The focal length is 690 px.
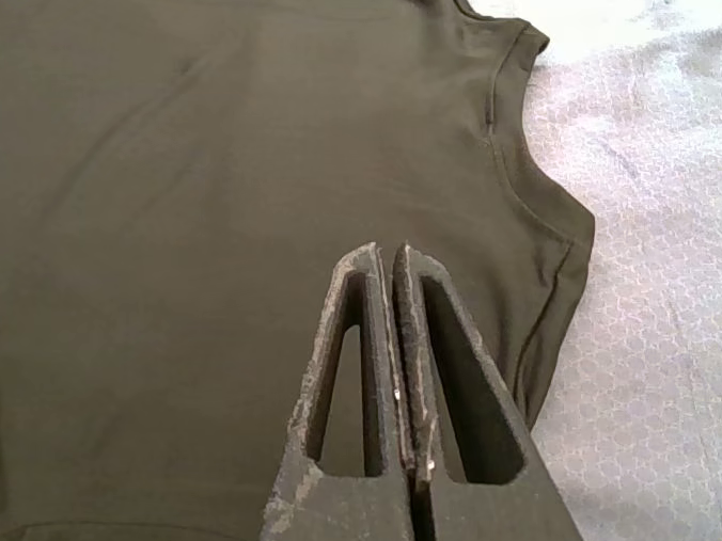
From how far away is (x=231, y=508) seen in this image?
0.266 metres

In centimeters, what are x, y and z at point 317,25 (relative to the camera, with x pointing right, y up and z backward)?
(-2.7, 14.9, -42.2)

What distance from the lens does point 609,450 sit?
262 mm

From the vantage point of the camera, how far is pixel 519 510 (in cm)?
7.9

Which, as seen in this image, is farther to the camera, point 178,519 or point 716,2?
point 716,2

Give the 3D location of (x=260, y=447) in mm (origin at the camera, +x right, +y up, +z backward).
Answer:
(-40, -70, -268)

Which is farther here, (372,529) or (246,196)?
(246,196)

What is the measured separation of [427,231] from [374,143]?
2.41 inches

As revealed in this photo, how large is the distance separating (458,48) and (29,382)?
28.2cm

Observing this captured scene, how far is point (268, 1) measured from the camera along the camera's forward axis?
0.440 metres

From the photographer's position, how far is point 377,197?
31.7 cm

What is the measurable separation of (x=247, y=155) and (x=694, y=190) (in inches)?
8.37

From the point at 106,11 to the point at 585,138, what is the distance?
1.003ft

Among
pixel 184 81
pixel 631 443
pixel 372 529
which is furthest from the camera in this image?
pixel 184 81

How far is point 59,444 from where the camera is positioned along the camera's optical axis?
0.272 meters

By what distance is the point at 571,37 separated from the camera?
1.366 ft

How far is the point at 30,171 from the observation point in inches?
12.78

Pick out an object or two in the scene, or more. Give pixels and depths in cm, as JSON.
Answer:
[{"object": "T-shirt", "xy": [68, 205], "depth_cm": 31.3}]
